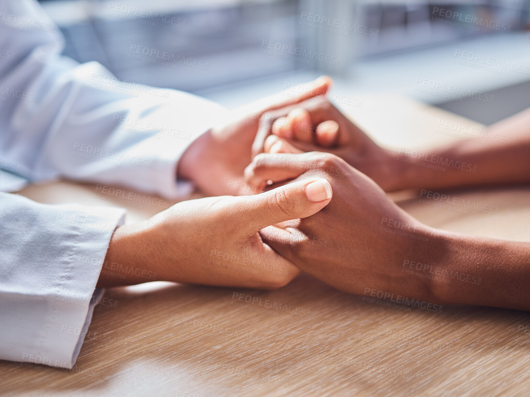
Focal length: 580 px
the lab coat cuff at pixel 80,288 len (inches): 5.5
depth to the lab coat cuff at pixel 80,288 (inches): 19.2
